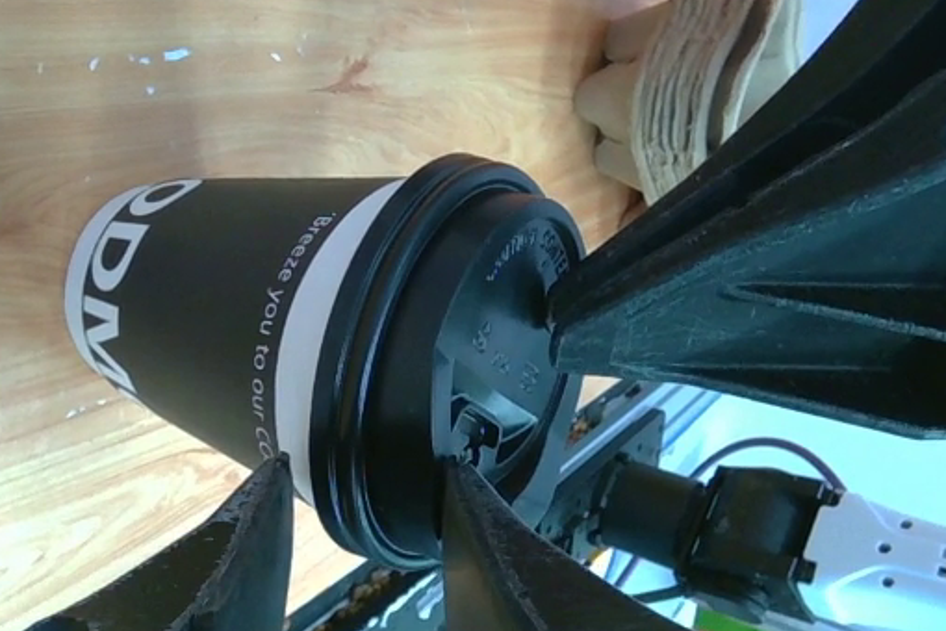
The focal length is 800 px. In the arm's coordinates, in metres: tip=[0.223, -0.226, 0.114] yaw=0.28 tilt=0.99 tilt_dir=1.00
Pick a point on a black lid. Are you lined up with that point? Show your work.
Black lid: pixel (462, 373)
Going straight down, the gripper lands at: (364, 474)
Offset right in the image: about 0.017 m
Offset up in the image: about 0.018 m
Image right, in the arm's axes = (cos(yaw), sin(yaw)) = (cos(0.28), sin(0.28)) = (0.961, 0.276)
Image up, in the arm's axes = (-sin(yaw), cos(yaw)) = (-0.276, 0.961)
Move = offset right * image right + offset up * image up = 0.017 * (0.961, 0.276) + 0.018 * (-0.276, 0.961) = (0.011, 0.022) m
New position = tip + move = (0.223, -0.226) + (0.011, 0.022) = (0.234, -0.204) m
Distance to move = sqrt(0.011^2 + 0.022^2) = 0.025 m
Lined up (within 0.02 m)? 0.025 >= 0.02, so no
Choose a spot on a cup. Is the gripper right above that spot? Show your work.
Cup: pixel (221, 327)
Going straight down, the gripper lands at: (364, 474)
Offset right in the image: about -0.001 m
Offset up in the image: about 0.021 m
Image right, in the arm's axes = (cos(yaw), sin(yaw)) = (cos(0.28), sin(0.28)) = (0.961, 0.276)
Image up, in the arm's axes = (-sin(yaw), cos(yaw)) = (-0.276, 0.961)
Move = offset right * image right + offset up * image up = -0.001 * (0.961, 0.276) + 0.021 * (-0.276, 0.961) = (-0.007, 0.020) m
New position = tip + move = (0.223, -0.226) + (-0.007, 0.020) = (0.216, -0.206) m
Distance to move = sqrt((-0.007)^2 + 0.020^2) = 0.021 m
Lined up (within 0.02 m)? 0.021 >= 0.02, so no
